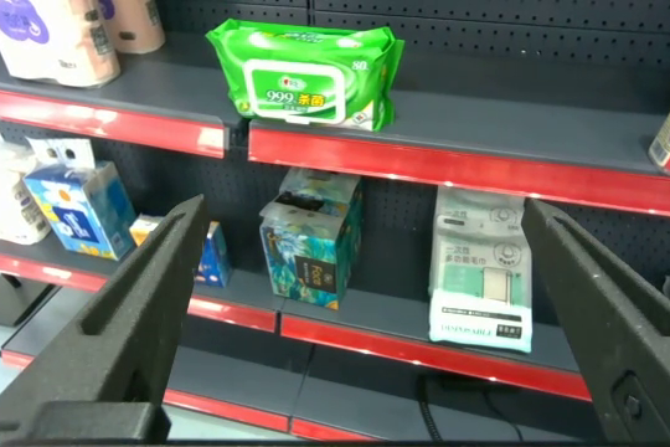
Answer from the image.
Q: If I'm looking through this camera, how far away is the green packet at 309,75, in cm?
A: Approx. 42.6 cm
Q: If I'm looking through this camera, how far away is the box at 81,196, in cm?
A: Approx. 71.2 cm
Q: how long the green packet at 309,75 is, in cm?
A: Approx. 18.7 cm
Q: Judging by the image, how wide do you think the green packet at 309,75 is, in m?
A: Approx. 0.105 m
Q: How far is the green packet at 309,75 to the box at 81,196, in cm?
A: Approx. 52.3 cm
